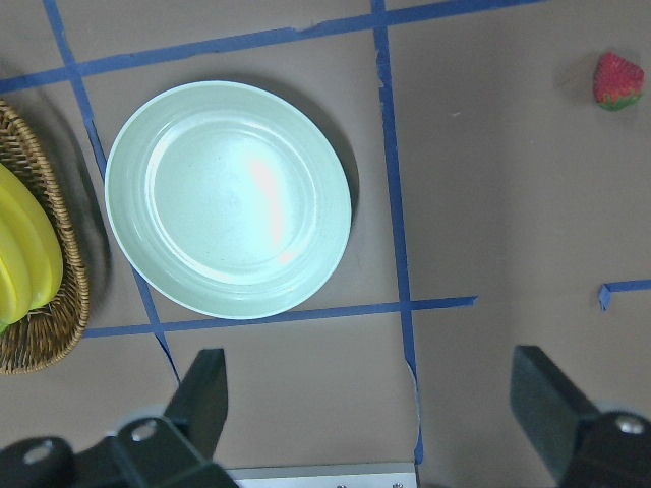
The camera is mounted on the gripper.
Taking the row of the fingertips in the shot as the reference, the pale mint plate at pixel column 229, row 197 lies above it.
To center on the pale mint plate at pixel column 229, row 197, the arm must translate left.
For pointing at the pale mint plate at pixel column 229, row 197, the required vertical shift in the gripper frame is up.
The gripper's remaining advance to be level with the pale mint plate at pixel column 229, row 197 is 24.0 centimeters.
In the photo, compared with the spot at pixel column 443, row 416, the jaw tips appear higher.
